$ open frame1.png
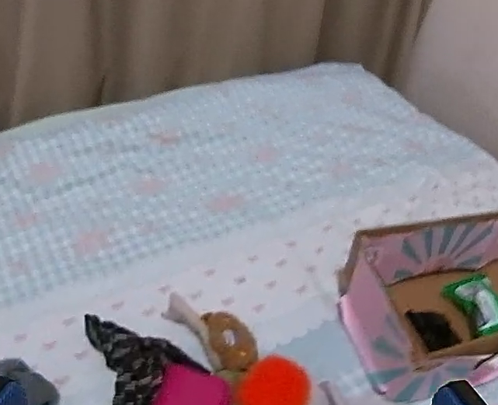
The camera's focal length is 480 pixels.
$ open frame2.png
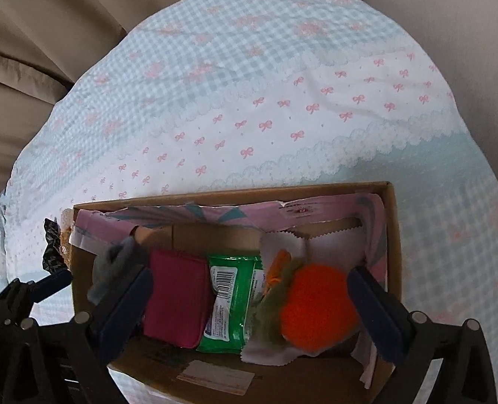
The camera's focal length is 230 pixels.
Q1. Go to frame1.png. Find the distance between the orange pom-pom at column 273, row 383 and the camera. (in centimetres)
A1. 42.9 centimeters.

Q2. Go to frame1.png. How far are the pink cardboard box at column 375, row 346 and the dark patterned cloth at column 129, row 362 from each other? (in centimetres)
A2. 25.9 centimeters.

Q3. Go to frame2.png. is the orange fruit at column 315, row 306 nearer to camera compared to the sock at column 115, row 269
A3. Yep.

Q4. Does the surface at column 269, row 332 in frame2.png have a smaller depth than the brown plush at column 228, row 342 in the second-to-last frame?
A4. Yep.

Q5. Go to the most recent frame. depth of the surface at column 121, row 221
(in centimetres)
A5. 26.0 centimeters.

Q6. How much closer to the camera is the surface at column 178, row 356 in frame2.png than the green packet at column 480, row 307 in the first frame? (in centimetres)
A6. 34.1 centimeters.

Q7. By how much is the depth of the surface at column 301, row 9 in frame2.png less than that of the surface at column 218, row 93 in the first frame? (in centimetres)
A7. 55.8 centimeters.

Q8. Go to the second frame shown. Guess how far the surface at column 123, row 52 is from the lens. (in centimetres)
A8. 37.1 centimeters.

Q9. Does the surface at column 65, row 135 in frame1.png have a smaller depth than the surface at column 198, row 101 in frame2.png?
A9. Nope.

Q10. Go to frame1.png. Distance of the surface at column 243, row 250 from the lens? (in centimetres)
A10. 62.1 centimeters.

